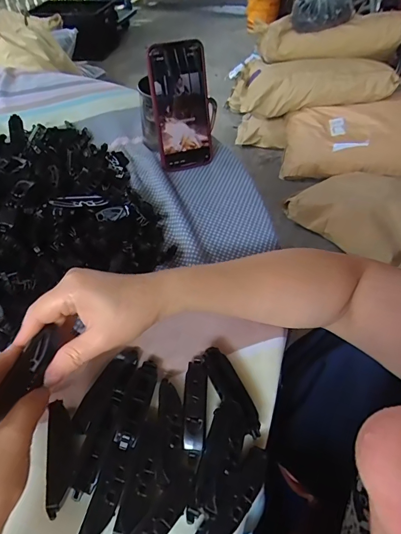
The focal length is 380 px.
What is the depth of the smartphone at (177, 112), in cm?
51.1
